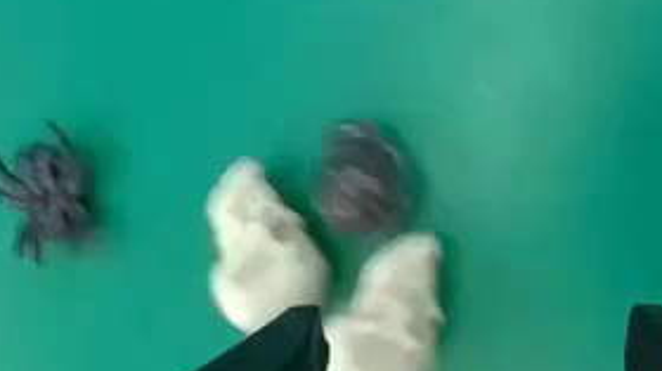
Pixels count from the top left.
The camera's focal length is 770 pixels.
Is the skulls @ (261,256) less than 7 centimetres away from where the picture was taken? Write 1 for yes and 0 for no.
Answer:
0
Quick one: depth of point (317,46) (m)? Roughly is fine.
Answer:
0.14
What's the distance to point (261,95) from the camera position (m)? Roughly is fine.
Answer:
0.15
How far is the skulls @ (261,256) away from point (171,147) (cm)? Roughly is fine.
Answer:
3
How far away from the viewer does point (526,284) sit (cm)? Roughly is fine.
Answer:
13
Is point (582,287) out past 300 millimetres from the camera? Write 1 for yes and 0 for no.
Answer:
0
